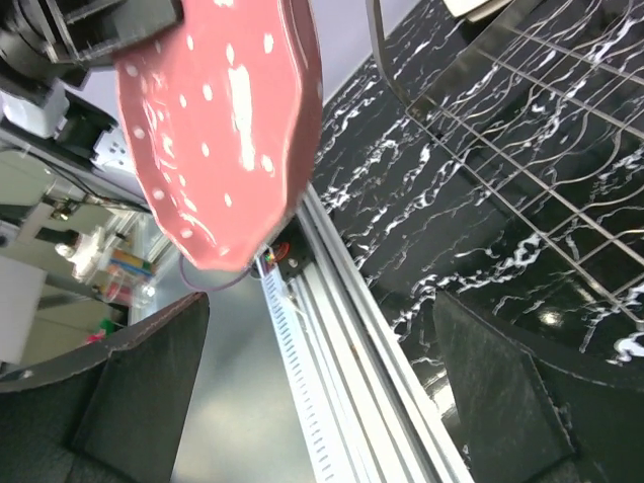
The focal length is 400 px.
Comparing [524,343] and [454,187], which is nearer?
[524,343]

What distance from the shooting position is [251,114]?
0.622ft

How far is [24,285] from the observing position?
2.397 metres

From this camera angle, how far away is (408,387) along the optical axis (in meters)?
0.439

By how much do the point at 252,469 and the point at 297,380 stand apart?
0.136 meters

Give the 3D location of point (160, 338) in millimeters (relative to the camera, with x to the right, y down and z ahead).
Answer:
(-43, 26, 105)

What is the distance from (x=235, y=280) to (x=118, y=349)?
0.687 meters

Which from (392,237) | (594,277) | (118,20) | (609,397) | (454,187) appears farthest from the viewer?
(392,237)

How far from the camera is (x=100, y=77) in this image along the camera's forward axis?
740 millimetres

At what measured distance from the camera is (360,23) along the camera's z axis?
0.807 m

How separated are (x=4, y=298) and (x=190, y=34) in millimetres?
2741

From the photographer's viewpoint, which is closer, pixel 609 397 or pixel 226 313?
pixel 609 397

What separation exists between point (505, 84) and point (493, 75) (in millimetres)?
31

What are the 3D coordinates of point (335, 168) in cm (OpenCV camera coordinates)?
(2.4, -12.9, 70.4)

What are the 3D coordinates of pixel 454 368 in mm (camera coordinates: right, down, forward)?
(43, 41, 127)

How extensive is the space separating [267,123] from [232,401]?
55.9cm

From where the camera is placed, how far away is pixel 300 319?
1.973ft

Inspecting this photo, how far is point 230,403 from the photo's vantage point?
63.1cm

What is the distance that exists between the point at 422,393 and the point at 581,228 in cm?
23.4

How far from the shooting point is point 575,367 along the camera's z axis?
73 mm

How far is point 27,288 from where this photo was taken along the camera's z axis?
2.406m

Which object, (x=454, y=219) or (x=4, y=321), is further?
(x=4, y=321)

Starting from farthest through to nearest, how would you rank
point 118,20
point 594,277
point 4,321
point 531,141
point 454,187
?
point 4,321 > point 454,187 > point 531,141 > point 594,277 > point 118,20
